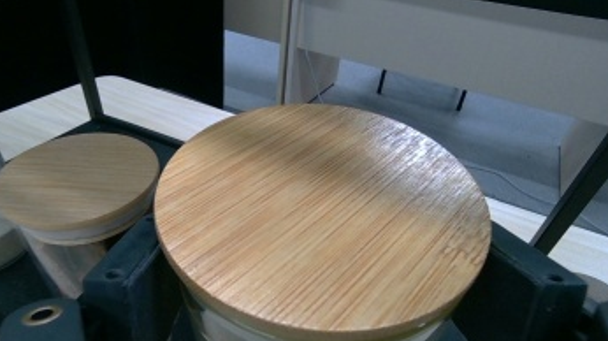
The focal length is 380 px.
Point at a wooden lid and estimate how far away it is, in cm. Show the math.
Position in the image: (324, 218)
Edges: (157, 226), (489, 226)
Apparent span = 489 - 157 = 332 px
Real span ≈ 6.0 cm
Distance from the camera = focal length * real span / apparent span = 380 * 6.0 / 332 = 6.9 cm
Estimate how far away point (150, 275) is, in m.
0.070
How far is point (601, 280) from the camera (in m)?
0.272
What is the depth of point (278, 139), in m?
0.079
